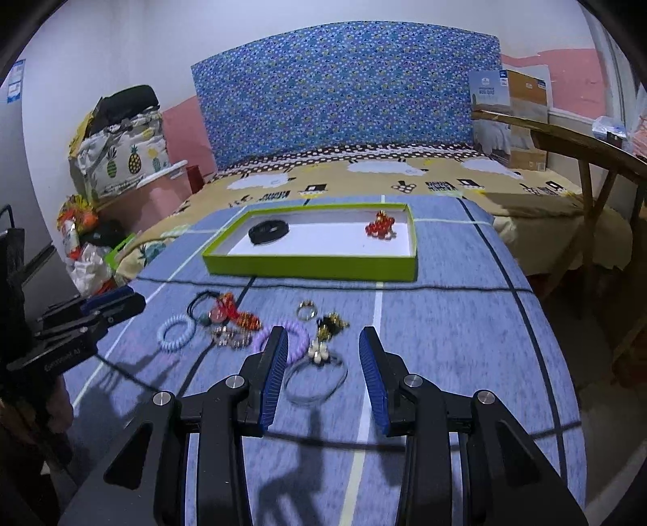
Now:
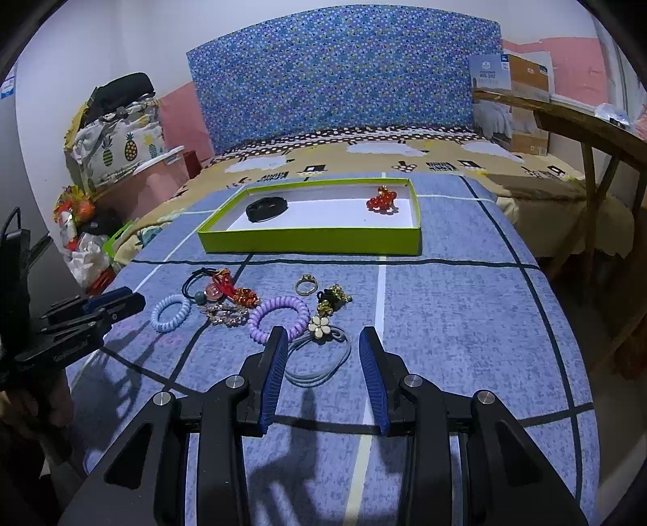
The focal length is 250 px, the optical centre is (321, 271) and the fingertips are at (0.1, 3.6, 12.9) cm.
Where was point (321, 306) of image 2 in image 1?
[320, 332]
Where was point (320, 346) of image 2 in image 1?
[318, 371]
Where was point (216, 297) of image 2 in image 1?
[220, 320]
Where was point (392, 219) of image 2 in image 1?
[389, 246]
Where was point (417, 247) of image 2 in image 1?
[413, 273]
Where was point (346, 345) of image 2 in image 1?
[343, 369]
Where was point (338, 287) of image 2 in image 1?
[336, 314]
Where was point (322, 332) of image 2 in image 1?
[321, 357]
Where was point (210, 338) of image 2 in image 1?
[215, 359]
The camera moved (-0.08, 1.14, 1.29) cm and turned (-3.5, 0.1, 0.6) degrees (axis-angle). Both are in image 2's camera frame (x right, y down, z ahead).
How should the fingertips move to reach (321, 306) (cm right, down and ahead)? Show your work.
In image 1: (320, 332)
Lens distortion: too large to triangulate
Depth ≈ 20.1 cm
Right of the camera = (x − centre x) × depth / focal length = (321 − 321) × 20.1 / 250 = 0.0 cm
Down from the camera = (y − centre y) × depth / focal length = (306 − 271) × 20.1 / 250 = 2.8 cm
Offset = (right, down, depth) − fingertips = (0.0, 2.8, 20.1) − (0.1, 3.6, 12.9) = (-0.1, -0.8, 7.2) cm
Would closing now pinch that exact spot? no
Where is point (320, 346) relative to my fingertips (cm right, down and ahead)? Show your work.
In image 1: (318, 371)
Lens distortion: small
Corrected for the turn = (318, 371) rotated by (3.5, -0.1, -0.6) degrees = (319, 354)
Shift in y = 354 − 346 = 8 px, too small to triangulate
Depth ≈ 18.1 cm
Right of the camera ≈ -0.1 cm
Down from the camera ≈ 5.6 cm
Offset = (right, down, depth) − fingertips = (-0.1, 5.6, 18.1) − (0.1, 3.6, 12.9) = (-0.2, 2.0, 5.2) cm
Would closing now pinch that exact spot? no
